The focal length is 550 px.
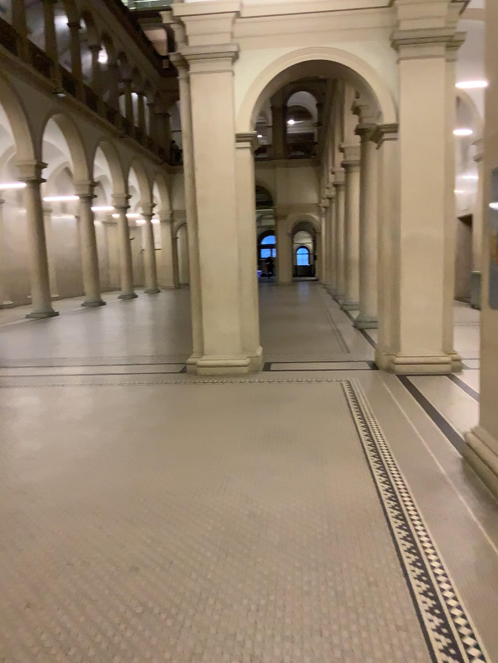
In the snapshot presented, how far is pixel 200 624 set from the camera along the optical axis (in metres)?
2.36

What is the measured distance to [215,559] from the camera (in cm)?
285

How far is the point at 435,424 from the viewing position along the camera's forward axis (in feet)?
15.9

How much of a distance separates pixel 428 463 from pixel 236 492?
1462mm

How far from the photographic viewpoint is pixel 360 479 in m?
3.80

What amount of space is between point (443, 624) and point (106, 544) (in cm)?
176

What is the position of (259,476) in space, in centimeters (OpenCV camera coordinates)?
(8, 108, 390)

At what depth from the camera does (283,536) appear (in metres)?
3.07

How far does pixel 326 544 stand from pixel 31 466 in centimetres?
243

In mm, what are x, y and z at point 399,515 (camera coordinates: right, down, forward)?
(899, 1136, 3271)

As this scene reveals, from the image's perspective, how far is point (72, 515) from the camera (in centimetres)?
339

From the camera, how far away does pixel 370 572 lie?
106 inches

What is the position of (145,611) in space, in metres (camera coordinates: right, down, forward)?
(-0.46, 1.28, 2.45)

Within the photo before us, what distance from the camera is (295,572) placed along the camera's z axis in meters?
2.72

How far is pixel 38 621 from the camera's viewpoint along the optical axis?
2.38 meters
